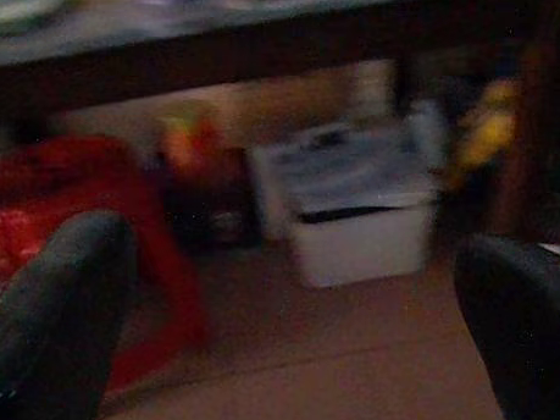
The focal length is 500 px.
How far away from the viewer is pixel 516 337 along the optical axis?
83 millimetres

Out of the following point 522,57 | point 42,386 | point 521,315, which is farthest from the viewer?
point 522,57

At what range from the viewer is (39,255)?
0.260 ft

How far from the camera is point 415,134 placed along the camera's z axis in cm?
121.3

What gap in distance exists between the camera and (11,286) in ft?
0.24

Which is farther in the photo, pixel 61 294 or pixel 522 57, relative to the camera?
pixel 522 57

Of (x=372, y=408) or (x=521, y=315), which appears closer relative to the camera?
(x=521, y=315)

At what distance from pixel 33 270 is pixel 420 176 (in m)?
1.08

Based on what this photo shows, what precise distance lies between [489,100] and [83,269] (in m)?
1.12

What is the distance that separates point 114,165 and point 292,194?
0.38 m

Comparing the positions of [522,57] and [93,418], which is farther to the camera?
[522,57]

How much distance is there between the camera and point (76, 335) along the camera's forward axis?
0.235 ft

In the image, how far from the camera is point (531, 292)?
3.13 inches

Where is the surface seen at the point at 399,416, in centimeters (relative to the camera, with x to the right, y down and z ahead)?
(22.0, 38.2, 92.1)

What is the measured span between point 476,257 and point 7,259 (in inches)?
34.63

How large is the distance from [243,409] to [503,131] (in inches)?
30.80

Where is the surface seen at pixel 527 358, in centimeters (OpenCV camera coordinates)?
(3.9, 2.4, 8.0)

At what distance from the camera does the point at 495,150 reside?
3.621 feet

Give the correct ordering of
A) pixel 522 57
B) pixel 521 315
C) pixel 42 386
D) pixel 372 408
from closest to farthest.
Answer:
pixel 42 386 → pixel 521 315 → pixel 522 57 → pixel 372 408

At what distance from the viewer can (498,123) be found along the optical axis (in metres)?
1.05

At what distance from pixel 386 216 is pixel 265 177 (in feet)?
1.06

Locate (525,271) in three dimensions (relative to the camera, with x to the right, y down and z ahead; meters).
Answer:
(0.040, 0.010, 0.083)

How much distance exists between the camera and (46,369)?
0.06 meters
